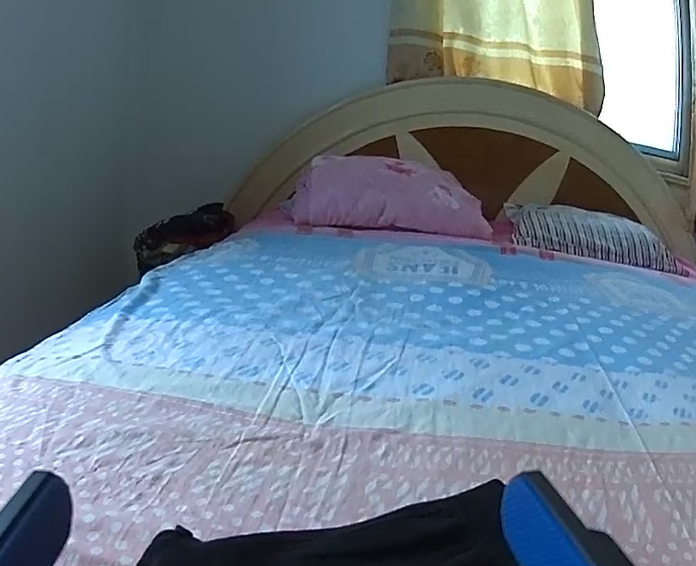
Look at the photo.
the bed at [384, 426] z distance from camera (millimetres): 544
point [291, 111] z distance from camera (millimetres): 2009
point [114, 153] z distance from camera (millimetres): 1950
